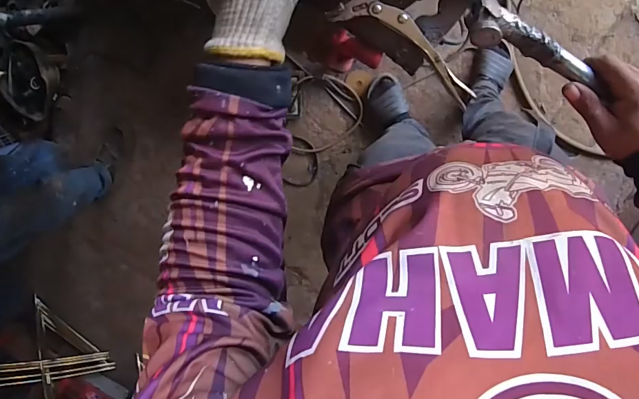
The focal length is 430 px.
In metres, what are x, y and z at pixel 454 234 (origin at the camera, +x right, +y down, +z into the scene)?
(0.083, 0.023, 0.255)

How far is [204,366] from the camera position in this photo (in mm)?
243

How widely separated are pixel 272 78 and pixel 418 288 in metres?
0.18

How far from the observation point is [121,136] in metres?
1.32

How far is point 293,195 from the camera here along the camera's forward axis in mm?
1376

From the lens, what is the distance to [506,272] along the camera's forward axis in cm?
22.7

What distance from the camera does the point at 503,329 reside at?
7.93 inches

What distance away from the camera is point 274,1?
27.4cm

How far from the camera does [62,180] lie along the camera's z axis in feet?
3.59

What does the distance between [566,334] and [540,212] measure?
3.34 inches

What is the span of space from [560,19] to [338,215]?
1.00 metres

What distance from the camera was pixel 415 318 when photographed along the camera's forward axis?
22.1cm

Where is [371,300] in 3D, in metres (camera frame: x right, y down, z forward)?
(0.029, 0.059, 0.240)

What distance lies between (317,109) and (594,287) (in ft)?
3.62

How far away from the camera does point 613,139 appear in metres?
0.30

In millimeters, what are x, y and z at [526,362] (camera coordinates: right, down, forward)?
(97, 83, 180)
